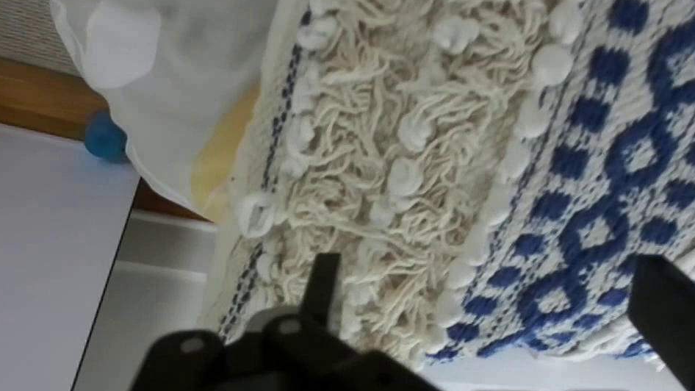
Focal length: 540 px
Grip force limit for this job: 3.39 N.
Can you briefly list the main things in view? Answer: Patterned woven textile, white fabric, small blue object, white surfaces, black gripper
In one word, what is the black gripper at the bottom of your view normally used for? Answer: Grasping
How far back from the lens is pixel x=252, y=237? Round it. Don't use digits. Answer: Twenty-four centimetres.
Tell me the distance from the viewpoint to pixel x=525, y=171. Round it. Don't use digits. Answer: Twenty-three centimetres.
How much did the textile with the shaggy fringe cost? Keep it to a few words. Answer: Can't tell from the photo
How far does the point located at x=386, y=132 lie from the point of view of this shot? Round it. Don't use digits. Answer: Twenty-two centimetres.
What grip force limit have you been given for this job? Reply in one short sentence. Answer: The grip force limit is 3.39 N.
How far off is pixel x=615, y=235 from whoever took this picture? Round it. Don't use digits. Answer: Twenty-six centimetres.
